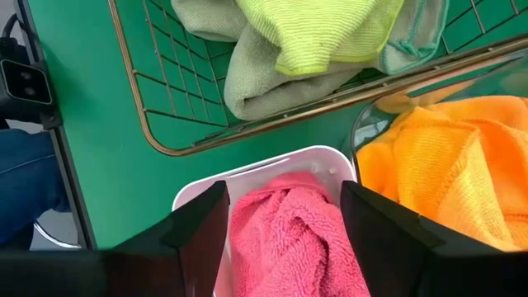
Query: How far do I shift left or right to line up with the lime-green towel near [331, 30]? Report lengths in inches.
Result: 1.2 right
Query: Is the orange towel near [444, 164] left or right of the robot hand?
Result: right
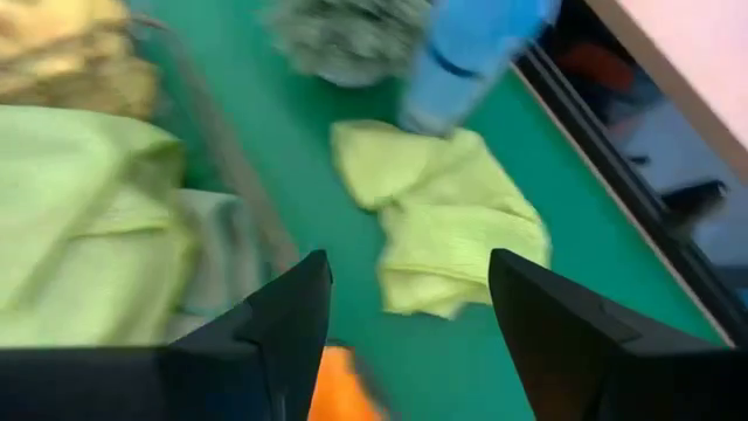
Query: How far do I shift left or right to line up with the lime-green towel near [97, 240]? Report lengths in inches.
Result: 6.7 left
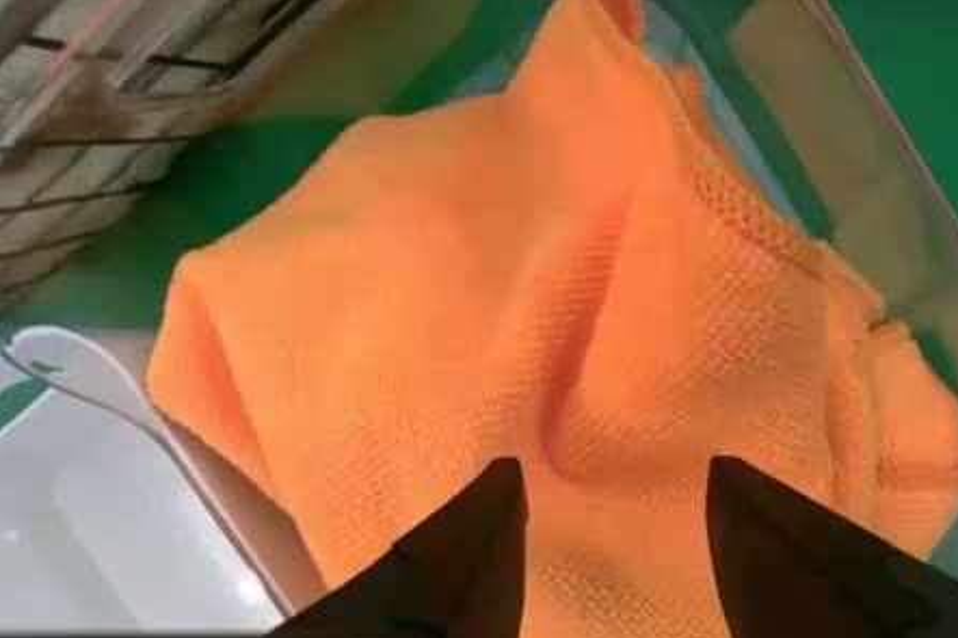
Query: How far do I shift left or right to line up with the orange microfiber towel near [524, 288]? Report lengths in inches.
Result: 0.6 left
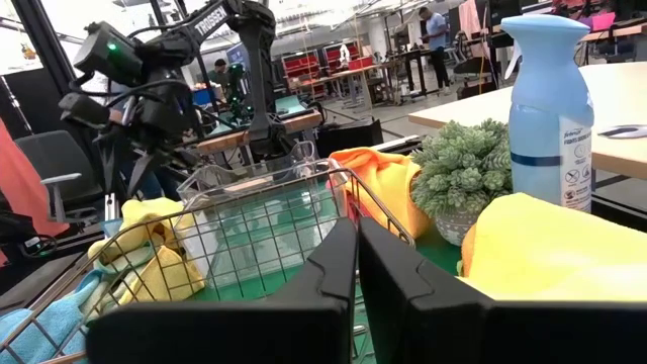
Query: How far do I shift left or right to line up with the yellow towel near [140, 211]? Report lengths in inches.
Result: 9.6 left
